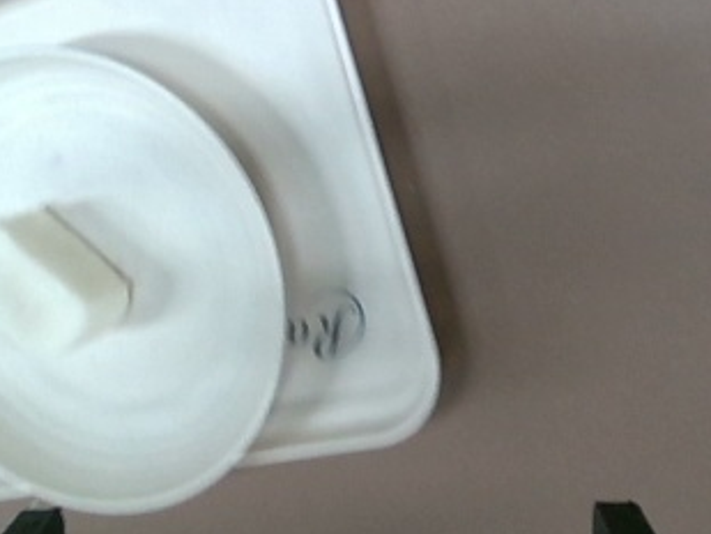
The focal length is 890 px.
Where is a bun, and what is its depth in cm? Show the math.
Pixel: (63, 275)
Edges: (6, 330), (86, 240)
Apparent size = sqrt((86 - 6)^2 + (330 - 240)^2) = 120 px
True size: about 4.8 cm
Distance from the camera = focal length * true size / apparent size = 890 * 4.8 / 120 = 35.6 cm
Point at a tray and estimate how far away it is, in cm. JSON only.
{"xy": [339, 102], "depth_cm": 34.7}
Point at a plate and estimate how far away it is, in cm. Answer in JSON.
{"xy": [143, 392], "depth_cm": 40.1}
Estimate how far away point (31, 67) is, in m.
0.38
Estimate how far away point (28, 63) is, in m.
0.38
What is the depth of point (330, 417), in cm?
37.6
